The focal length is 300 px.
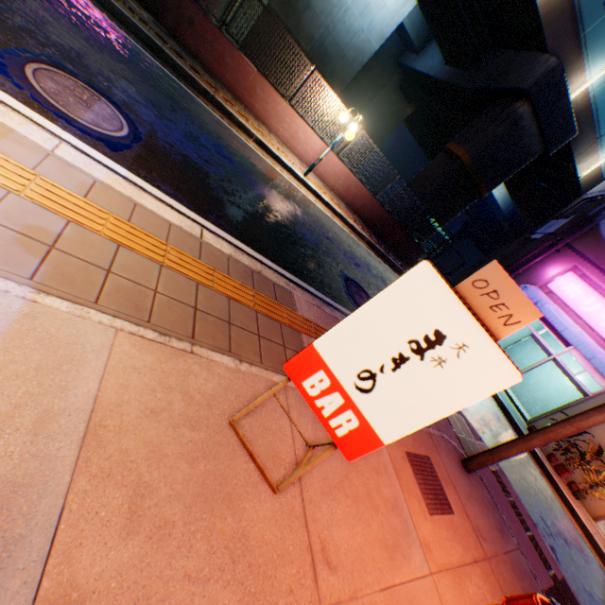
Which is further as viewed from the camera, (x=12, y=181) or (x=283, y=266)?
(x=283, y=266)

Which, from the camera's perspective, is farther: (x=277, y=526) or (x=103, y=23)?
(x=103, y=23)

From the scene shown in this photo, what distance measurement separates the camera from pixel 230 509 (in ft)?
5.89

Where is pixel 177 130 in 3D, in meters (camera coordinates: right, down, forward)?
(-2.16, -2.95, 5.21)

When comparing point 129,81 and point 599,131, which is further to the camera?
point 599,131

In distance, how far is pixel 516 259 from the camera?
1444 centimetres

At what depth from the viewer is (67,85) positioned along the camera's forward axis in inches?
143

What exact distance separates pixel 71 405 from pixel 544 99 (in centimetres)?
1826

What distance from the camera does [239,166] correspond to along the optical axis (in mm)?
6469

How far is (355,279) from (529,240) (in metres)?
14.4

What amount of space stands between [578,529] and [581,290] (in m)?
8.80

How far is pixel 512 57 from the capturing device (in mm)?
13383

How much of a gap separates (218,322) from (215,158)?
14.1ft

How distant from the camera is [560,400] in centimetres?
1412

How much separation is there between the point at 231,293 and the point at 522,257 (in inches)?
625

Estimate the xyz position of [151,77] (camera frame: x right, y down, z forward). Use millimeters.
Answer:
(-2944, -4402, 5906)

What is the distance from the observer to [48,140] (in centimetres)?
255

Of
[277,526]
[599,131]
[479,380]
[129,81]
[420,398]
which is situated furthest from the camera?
[599,131]

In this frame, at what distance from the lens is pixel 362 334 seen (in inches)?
73.4

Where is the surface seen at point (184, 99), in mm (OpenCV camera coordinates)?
(-2543, -4381, 6535)

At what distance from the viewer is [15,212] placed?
1.95m

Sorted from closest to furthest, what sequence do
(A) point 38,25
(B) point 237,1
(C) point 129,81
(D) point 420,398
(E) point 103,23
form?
(D) point 420,398 → (A) point 38,25 → (C) point 129,81 → (E) point 103,23 → (B) point 237,1

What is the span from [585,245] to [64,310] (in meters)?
17.8
